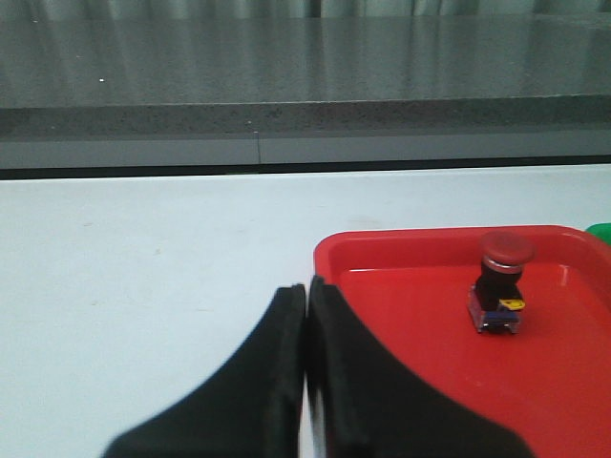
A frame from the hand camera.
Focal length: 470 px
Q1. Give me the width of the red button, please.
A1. about 3.6 centimeters

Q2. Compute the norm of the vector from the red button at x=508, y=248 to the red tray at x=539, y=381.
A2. about 9.4 centimeters

